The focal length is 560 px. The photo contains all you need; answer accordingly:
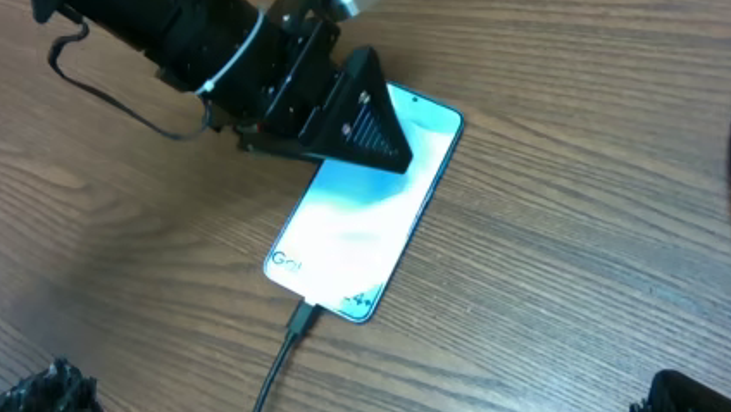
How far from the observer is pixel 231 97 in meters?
0.29

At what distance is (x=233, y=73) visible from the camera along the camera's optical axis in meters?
0.28

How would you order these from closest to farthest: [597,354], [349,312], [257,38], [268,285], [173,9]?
[173,9] < [257,38] < [597,354] < [349,312] < [268,285]

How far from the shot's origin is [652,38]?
1.221 ft

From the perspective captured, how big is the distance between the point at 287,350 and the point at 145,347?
0.353 ft

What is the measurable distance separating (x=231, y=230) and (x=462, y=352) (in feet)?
0.61

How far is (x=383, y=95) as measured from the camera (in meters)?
0.32

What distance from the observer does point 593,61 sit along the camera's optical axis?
0.38 meters

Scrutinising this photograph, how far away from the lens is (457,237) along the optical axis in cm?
35.5

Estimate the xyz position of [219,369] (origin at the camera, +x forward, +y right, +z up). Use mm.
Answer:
(366, -94, -106)

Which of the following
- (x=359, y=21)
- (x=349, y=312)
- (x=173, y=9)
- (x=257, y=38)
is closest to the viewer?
(x=173, y=9)

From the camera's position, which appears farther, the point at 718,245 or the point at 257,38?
the point at 718,245

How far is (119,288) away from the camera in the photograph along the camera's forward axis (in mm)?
414

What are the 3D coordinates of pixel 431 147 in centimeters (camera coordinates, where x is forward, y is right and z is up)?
(37.6, 4.5, 4.0)

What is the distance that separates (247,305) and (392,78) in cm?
19.6

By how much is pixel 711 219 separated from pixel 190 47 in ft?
0.98

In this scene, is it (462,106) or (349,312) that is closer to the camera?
(349,312)

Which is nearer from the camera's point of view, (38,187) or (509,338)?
(509,338)

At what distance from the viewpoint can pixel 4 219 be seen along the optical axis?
47.8 centimetres

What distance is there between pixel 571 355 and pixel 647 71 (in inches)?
7.65

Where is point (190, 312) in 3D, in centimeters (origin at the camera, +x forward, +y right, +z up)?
(38.9, -12.0, -7.3)

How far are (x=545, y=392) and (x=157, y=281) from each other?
0.894 feet

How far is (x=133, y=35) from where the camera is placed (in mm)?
269
